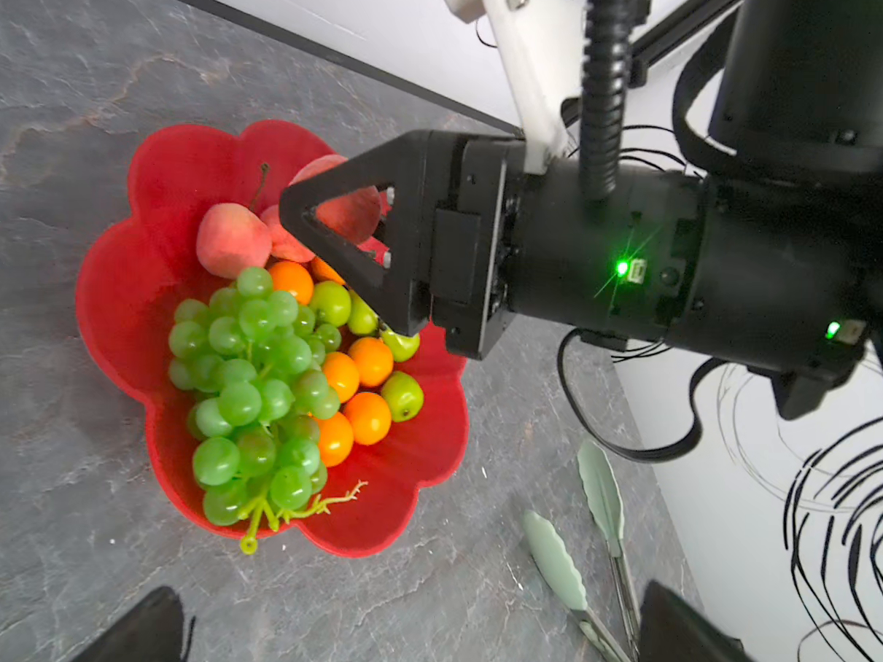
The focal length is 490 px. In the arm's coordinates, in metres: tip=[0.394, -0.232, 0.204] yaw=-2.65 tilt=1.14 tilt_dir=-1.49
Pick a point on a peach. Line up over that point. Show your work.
Peach: at (231, 243)
Going straight down, the gripper lands at: (121, 621)
Gap right in the image ~ 0.000 m
Gap up in the image ~ 0.176 m
Image right, in the arm's axes = (cos(yaw), sin(yaw)) = (cos(-2.65), sin(-2.65)) = (-0.882, -0.472)
Image up, in the arm's axes = (-sin(yaw), cos(yaw)) = (0.472, -0.882)
Move = gap right * image right + gap up * image up = 0.000 * (-0.882, -0.472) + 0.176 * (0.472, -0.882) = (0.083, -0.155) m
Target = tip + move = (0.394, -0.232) + (0.083, -0.155) = (0.477, -0.387) m
Distance to move = sqrt(0.083**2 + (-0.155)**2) = 0.176 m
Lined up before the move (within 0.02 m)? 0.176 >= 0.02, so no
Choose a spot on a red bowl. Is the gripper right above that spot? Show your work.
Red bowl: at (197, 168)
Going straight down, the gripper lands at: (121, 621)
Gap right in the image ~ -0.028 m (as if seen from straight overhead; perspective puts the point's pixel right of the landing spot)
Gap up in the image ~ 0.215 m
Image right, in the arm's axes = (cos(yaw), sin(yaw)) = (cos(-2.65), sin(-2.65)) = (-0.882, -0.472)
Image up, in the arm's axes = (-sin(yaw), cos(yaw)) = (0.472, -0.882)
Move = gap right * image right + gap up * image up = -0.028 * (-0.882, -0.472) + 0.215 * (0.472, -0.882) = (0.126, -0.176) m
Target = tip + move = (0.394, -0.232) + (0.126, -0.176) = (0.520, -0.408) m
Distance to move = sqrt(0.126**2 + (-0.176)**2) = 0.216 m
Lined up (within 0.02 m)? 0.216 >= 0.02, so no
